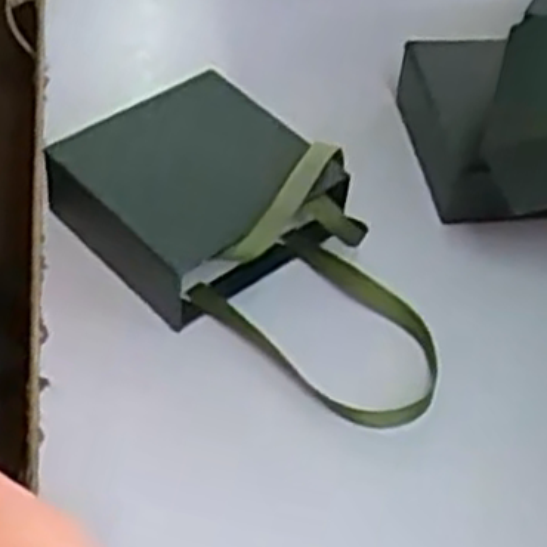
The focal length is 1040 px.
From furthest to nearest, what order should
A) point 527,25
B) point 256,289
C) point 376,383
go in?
point 527,25 > point 256,289 > point 376,383

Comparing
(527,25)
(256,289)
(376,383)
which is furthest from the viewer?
(527,25)

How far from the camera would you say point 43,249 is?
427 mm

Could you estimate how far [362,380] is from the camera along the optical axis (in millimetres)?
392

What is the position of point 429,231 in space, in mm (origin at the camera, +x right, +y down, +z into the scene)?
(73, -20, 487)

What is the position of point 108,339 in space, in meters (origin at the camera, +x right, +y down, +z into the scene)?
(-0.065, 0.026, 0.410)

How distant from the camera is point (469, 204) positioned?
1.510 ft

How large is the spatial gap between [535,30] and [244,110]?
141mm

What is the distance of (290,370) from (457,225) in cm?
11.9

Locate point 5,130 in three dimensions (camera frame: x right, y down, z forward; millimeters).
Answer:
(-306, -162, 1174)

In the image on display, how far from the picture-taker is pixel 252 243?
403mm

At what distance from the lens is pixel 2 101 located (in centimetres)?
115.0

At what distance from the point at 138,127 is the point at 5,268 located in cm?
84.6

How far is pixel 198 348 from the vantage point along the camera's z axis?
1.336 ft

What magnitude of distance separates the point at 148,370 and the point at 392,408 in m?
0.094

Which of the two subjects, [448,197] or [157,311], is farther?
[448,197]

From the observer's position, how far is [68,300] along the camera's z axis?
423mm

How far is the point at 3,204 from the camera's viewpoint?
3.996 ft

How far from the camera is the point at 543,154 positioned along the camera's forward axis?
1.312 feet

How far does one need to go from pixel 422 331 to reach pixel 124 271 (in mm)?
122

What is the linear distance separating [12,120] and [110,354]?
821 mm

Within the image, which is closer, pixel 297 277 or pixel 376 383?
pixel 376 383
